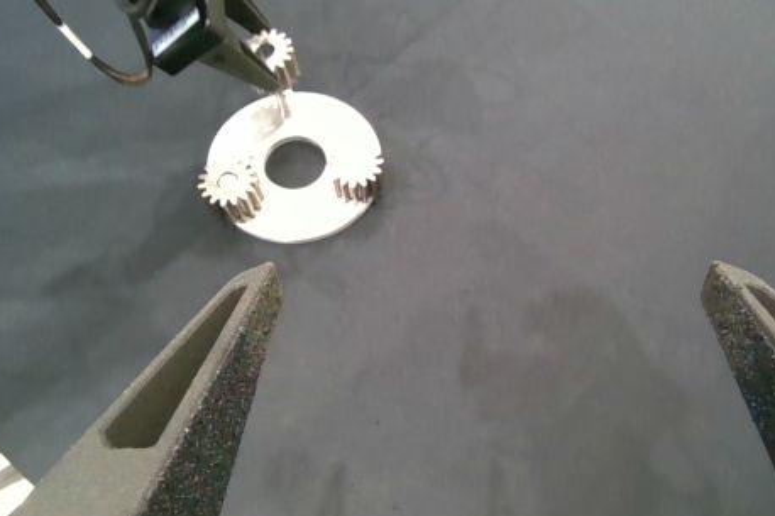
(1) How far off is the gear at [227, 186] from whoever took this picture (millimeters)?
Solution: approx. 423 millimeters
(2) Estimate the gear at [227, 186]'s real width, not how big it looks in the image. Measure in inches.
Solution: approx. 1.6 inches
